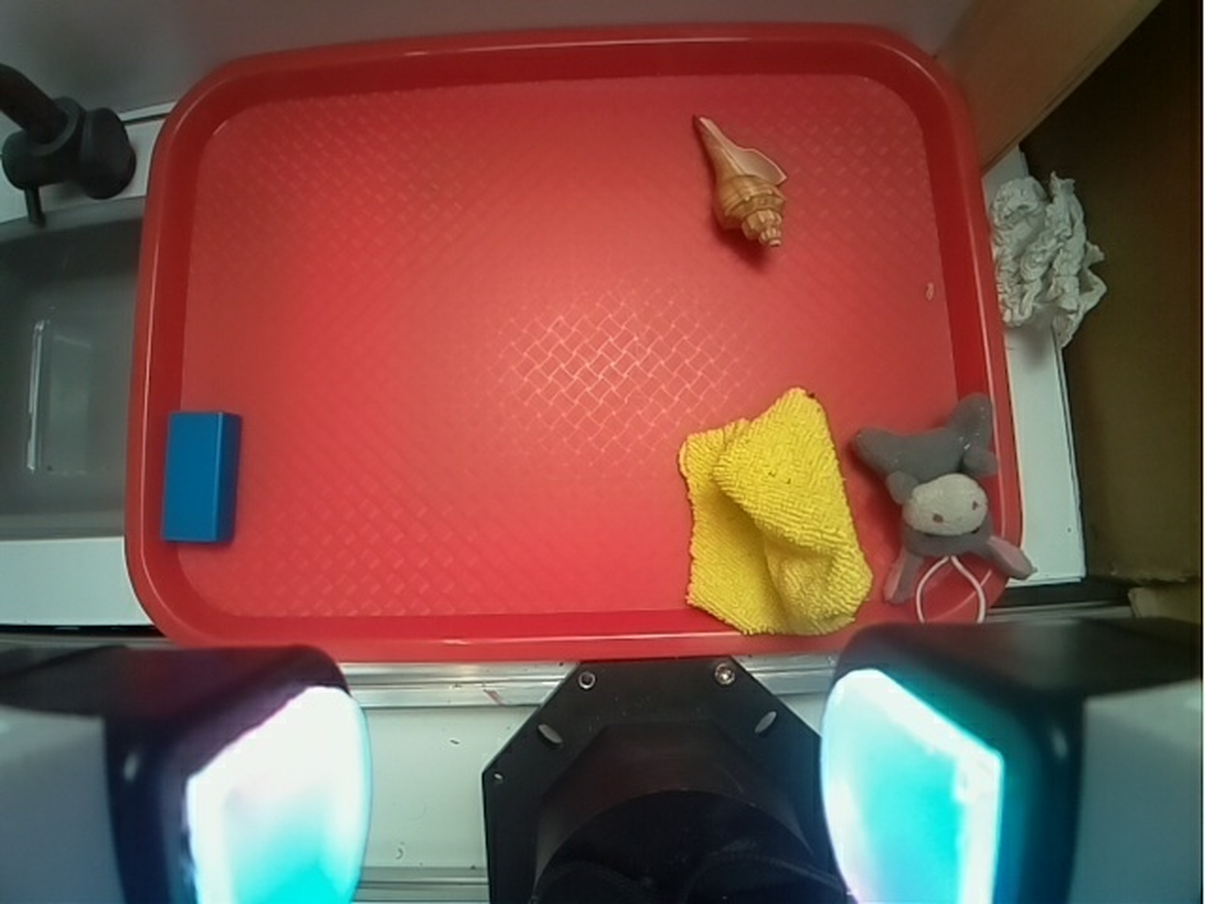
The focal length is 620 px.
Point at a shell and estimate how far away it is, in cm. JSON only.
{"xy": [740, 183], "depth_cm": 28.1}
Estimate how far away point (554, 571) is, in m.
0.28
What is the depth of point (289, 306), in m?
0.30
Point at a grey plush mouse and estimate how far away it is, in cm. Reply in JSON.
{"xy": [938, 496], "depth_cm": 24.7}
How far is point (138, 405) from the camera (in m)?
0.29
